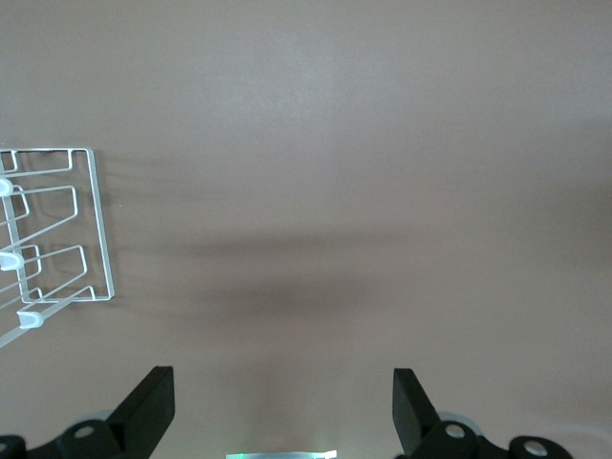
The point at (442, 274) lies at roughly 578 mm from the camera.
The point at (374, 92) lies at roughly 514 mm from the camera.
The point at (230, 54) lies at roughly 498 mm from the camera.
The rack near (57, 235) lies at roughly 543 mm from the camera.
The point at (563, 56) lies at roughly 511 mm from the camera.
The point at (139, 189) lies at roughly 534 mm from the camera.
